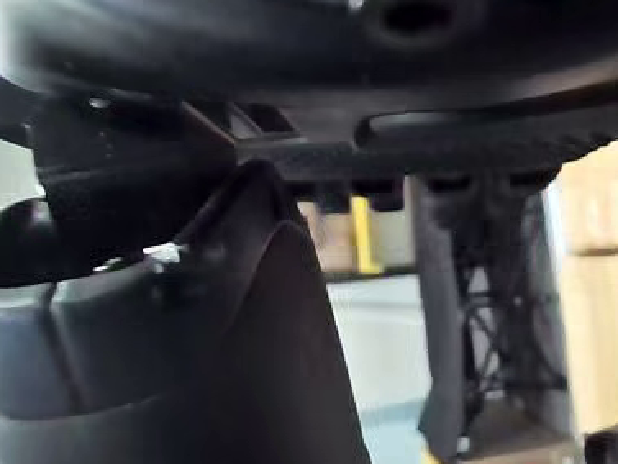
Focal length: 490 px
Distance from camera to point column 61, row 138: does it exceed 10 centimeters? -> no
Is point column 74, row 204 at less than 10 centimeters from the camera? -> yes
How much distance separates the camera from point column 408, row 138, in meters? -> Somewhere near 0.072 meters.
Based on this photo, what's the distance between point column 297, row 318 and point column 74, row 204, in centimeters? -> Straight line: 3.4 centimeters.
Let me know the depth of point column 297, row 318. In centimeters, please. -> The camera is 7.3 centimeters from point column 297, row 318.
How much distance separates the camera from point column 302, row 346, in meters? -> It's 0.073 meters away.
